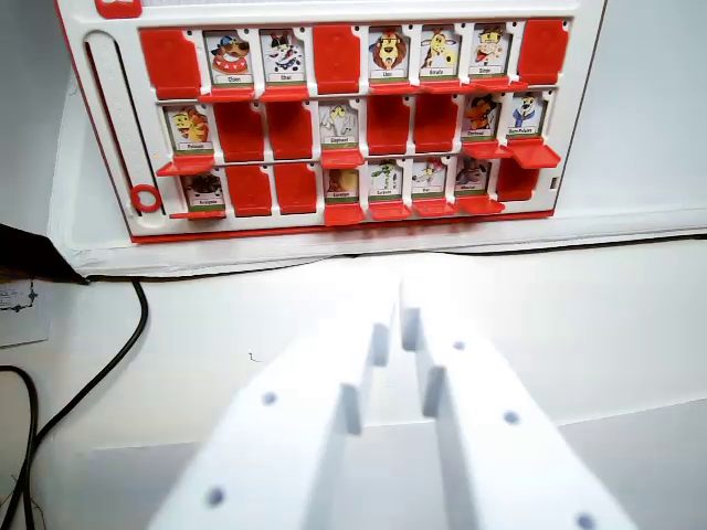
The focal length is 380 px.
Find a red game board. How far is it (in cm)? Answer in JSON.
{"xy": [331, 50], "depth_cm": 23.0}
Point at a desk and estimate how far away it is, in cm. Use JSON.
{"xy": [221, 321], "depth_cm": 28.1}
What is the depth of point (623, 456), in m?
0.258
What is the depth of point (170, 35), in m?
0.218
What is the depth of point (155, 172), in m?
0.255
